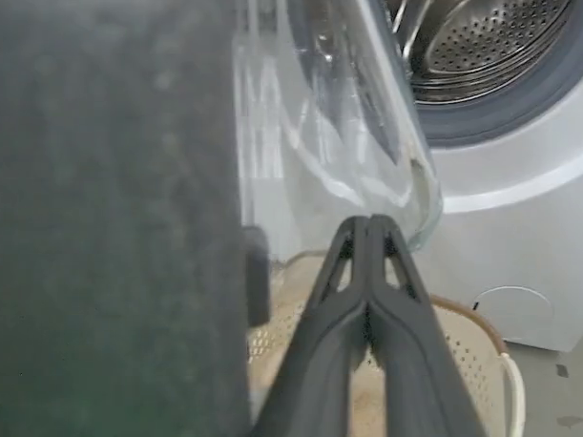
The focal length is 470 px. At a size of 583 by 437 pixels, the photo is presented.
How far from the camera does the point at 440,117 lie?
19.29 inches

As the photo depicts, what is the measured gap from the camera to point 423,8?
29.21 inches

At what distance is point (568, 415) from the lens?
1.892ft

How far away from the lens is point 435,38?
761mm

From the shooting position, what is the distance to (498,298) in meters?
0.581

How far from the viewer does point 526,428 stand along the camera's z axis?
568 millimetres

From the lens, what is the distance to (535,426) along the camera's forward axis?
0.567 m

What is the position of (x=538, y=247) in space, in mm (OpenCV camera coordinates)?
(291, 36, 515)

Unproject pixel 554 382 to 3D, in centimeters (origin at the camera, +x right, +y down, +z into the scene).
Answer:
(37.1, 23.7, 61.4)

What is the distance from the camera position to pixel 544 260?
1.717ft

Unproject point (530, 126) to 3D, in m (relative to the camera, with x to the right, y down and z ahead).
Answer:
(0.247, -0.096, 0.449)

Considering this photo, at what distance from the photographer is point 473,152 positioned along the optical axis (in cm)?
48.5

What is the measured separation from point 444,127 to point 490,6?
14.67 inches
